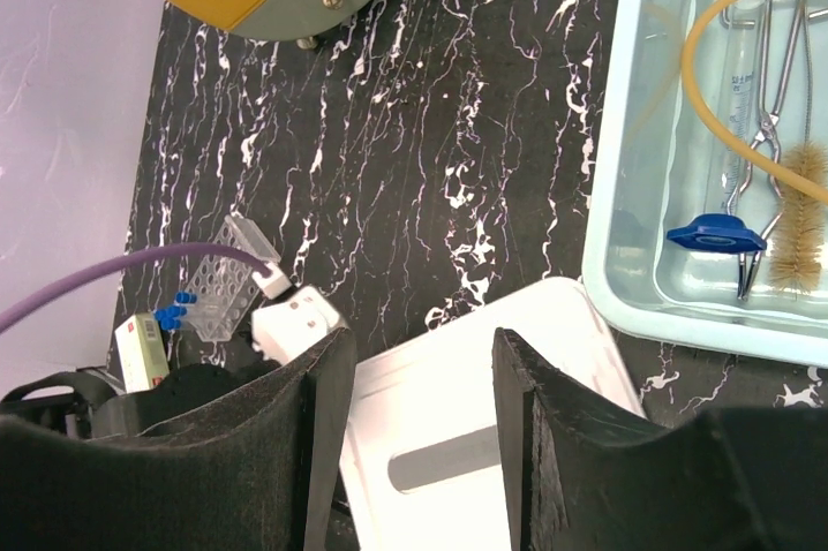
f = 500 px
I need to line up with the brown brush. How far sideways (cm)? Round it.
right by 23
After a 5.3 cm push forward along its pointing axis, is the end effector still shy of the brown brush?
Yes
